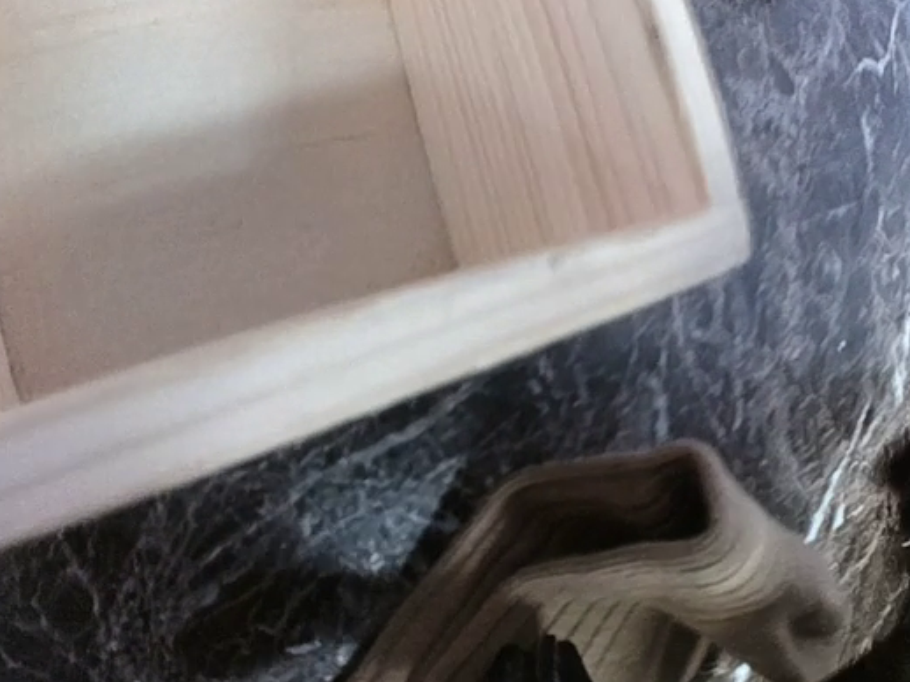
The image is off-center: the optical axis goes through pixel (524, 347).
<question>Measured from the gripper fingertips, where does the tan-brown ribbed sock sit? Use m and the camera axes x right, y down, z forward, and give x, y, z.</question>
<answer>(0.017, -0.017, 0.005)</answer>
